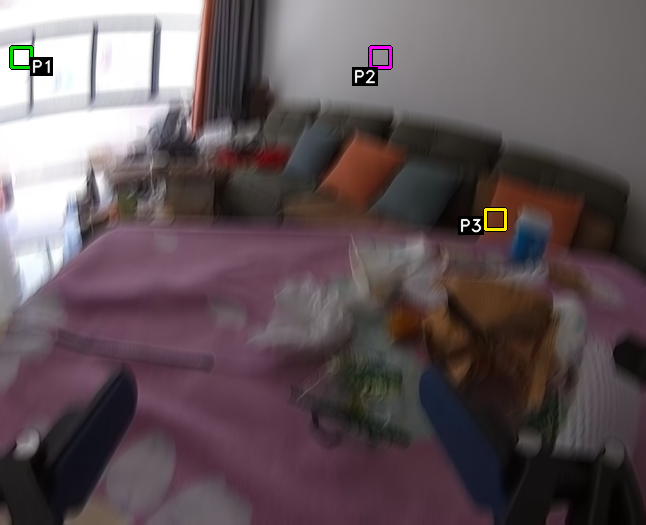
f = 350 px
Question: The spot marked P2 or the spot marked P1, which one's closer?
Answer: The spot marked P2

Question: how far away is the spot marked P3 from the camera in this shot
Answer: 1.4m

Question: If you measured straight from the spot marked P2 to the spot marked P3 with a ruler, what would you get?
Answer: 1.5m

